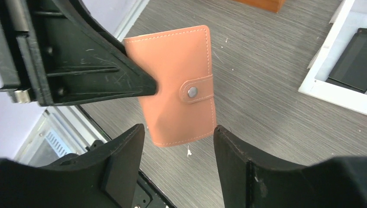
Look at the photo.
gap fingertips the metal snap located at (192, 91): 3.7 cm
